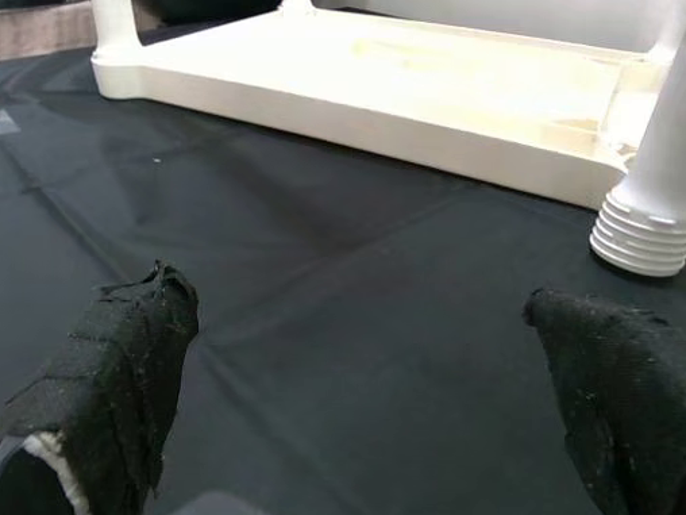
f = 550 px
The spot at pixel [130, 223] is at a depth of 326 millimetres.
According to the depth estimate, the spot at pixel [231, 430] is 208 millimetres from the camera.
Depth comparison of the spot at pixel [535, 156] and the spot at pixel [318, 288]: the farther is the spot at pixel [535, 156].
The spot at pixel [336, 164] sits 411 millimetres from the camera.
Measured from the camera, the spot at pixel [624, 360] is 78 millimetres away.
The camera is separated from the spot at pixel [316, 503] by 185 millimetres.
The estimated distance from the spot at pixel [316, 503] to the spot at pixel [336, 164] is 273 millimetres.
